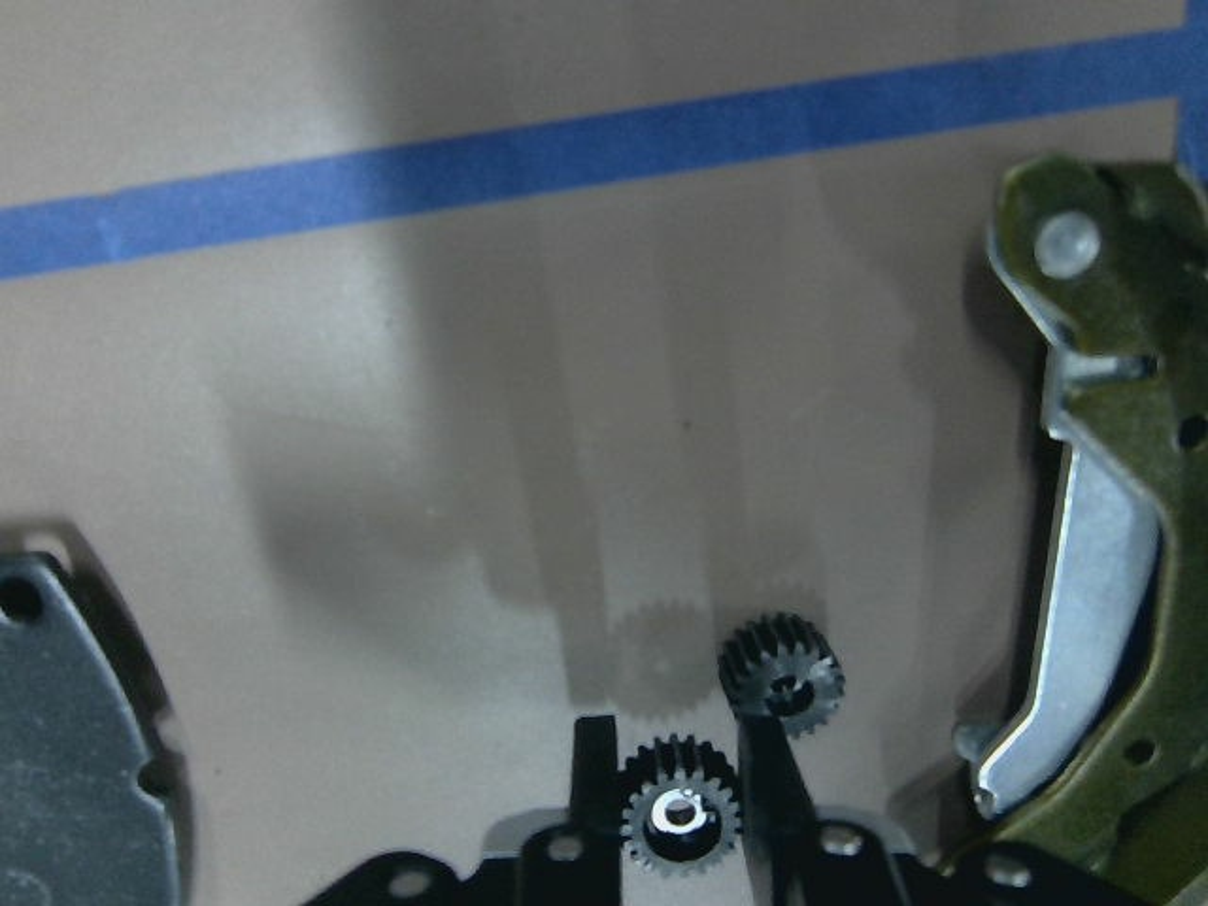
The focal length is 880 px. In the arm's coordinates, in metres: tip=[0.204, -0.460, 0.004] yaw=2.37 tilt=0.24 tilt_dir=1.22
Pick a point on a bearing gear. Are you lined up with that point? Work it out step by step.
Bearing gear: at (680, 823)
Going straight down, the gripper lands at: (676, 770)
Offset right in the picture ≈ -0.001 m
Offset up in the picture ≈ -0.002 m
Picture right, in the arm's axes = (cos(yaw), sin(yaw)) = (cos(2.37), sin(2.37)) = (-0.717, 0.697)
Picture up, in the arm's axes = (-sin(yaw), cos(yaw)) = (-0.697, -0.717)
Move = offset right · picture right + offset up · picture up = -0.001 · (-0.717, 0.697) + (-0.002) · (-0.697, -0.717) = (0.002, 0.001) m
Goal = tip + move = (0.204, -0.460) + (0.002, 0.001) = (0.206, -0.459) m
Length of the move = √(0.002² + 0.001²) = 0.002 m
Lined up (within 0.02 m)? 0.002 < 0.02, so yes
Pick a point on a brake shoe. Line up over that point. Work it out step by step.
Brake shoe: at (1112, 569)
Going straight down, the gripper lands at: (676, 770)
Offset right in the picture ≈ 0.078 m
Offset up in the picture ≈ 0.036 m
Picture right, in the arm's axes = (cos(yaw), sin(yaw)) = (cos(2.37), sin(2.37)) = (-0.717, 0.697)
Picture up, in the arm's axes = (-sin(yaw), cos(yaw)) = (-0.697, -0.717)
Move = offset right · picture right + offset up · picture up = 0.078 · (-0.717, 0.697) + 0.036 · (-0.697, -0.717) = (-0.081, 0.029) m
Goal = tip + move = (0.204, -0.460) + (-0.081, 0.029) = (0.123, -0.431) m
Length of the move = √((-0.081)² + 0.029²) = 0.086 m
Already lined up (within 0.02 m)? 0.086 ≥ 0.02, so no
